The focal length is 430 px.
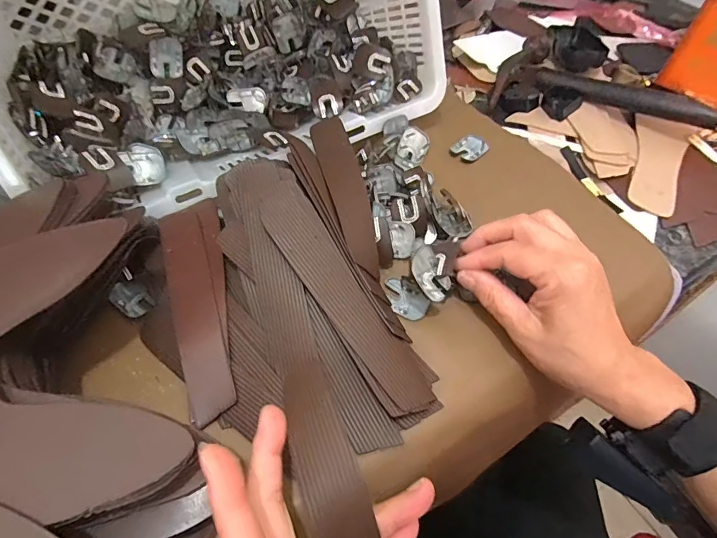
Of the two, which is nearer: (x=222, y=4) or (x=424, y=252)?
(x=424, y=252)

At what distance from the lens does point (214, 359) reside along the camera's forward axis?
0.978 feet

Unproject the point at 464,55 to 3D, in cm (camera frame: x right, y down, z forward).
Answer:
(13.4, -27.0, 56.2)

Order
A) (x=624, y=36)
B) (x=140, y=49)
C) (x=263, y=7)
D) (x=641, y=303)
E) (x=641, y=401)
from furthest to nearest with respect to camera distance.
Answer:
(x=624, y=36) > (x=263, y=7) > (x=140, y=49) > (x=641, y=303) > (x=641, y=401)

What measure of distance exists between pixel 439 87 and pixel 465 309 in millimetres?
239

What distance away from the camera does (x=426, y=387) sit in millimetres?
293

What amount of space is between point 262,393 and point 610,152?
428 millimetres

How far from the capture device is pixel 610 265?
38.9cm

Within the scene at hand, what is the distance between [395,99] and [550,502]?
497mm

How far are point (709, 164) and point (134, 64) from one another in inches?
23.15

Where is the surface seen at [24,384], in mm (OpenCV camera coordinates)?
(-185, 64, 235)

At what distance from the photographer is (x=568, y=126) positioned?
19.14 inches

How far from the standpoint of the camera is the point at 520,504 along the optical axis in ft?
1.717

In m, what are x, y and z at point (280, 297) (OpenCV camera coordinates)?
(-0.056, 0.021, 0.310)

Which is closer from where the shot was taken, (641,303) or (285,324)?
(285,324)

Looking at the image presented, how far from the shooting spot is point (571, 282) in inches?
10.42

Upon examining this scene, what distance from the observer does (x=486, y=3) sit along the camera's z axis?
23.25 inches

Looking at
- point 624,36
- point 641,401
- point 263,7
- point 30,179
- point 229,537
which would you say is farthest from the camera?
point 624,36

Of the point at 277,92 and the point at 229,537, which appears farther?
the point at 277,92

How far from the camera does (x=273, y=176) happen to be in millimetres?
330

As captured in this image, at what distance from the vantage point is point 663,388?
0.268m

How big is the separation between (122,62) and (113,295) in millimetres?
232

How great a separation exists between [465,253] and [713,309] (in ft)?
2.587
